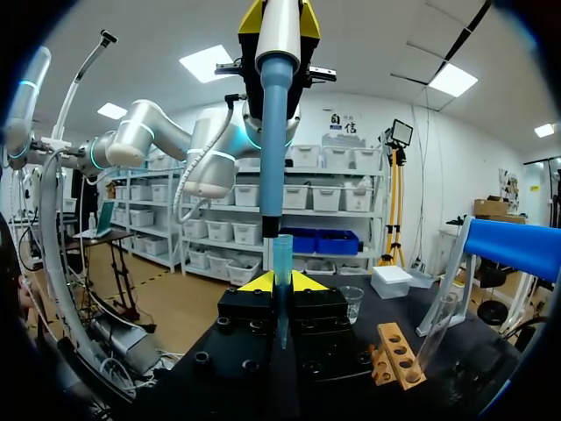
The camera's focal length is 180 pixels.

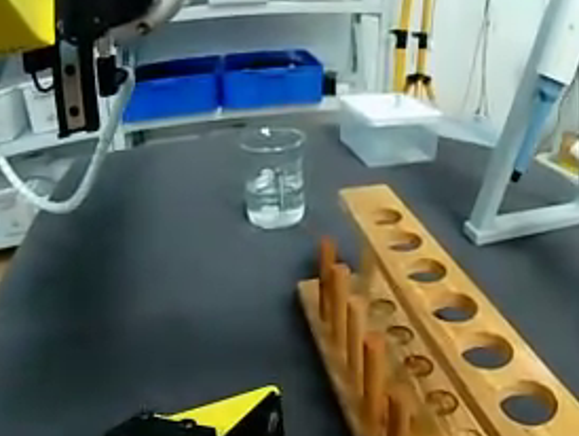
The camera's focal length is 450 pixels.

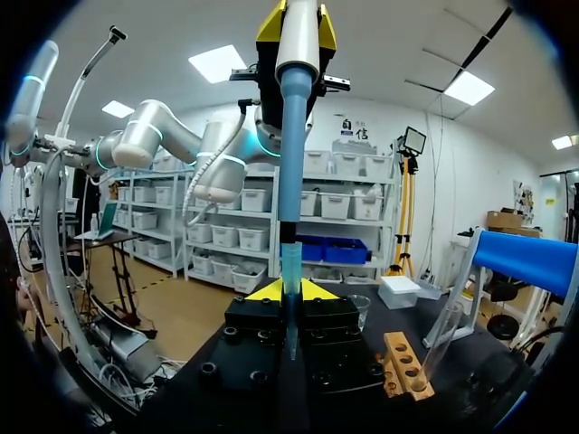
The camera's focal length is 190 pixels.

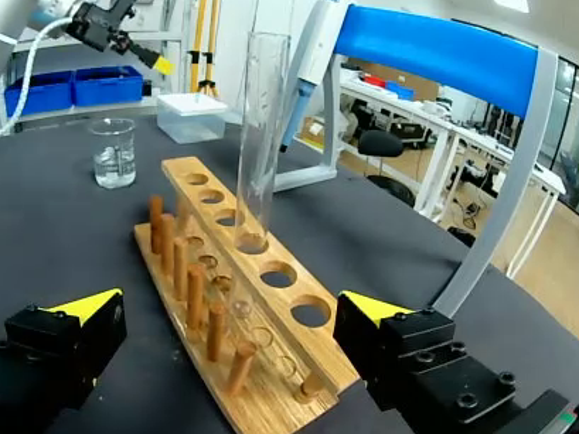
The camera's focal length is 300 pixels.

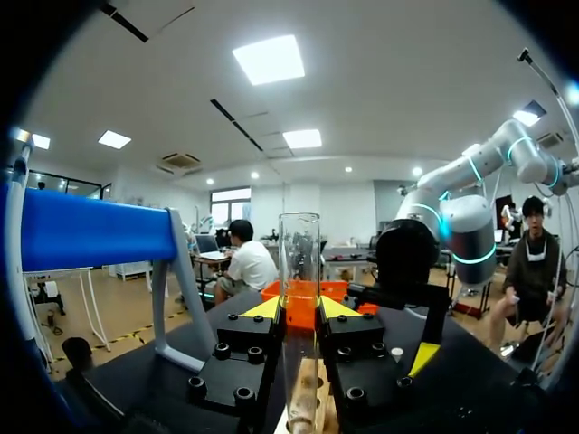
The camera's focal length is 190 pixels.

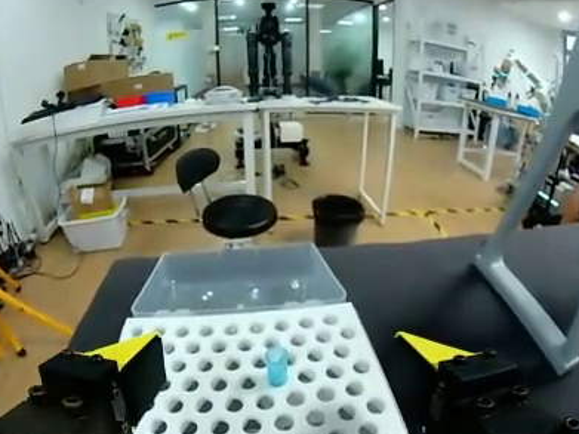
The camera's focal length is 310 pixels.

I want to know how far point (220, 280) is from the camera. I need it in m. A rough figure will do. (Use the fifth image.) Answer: 1.7 m
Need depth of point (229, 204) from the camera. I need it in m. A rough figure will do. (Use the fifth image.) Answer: 5.7 m
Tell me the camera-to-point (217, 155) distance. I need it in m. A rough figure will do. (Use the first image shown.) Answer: 0.3 m
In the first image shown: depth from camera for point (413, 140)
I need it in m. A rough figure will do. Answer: 2.1 m
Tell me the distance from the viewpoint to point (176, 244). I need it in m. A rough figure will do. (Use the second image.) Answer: 0.4 m
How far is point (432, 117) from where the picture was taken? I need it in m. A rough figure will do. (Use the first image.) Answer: 2.0 m
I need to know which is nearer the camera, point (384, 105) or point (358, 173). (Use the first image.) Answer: point (358, 173)
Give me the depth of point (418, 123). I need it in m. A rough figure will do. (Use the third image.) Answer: 2.1 m
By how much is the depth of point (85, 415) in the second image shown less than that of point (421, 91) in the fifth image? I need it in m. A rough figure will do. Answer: 1.3 m
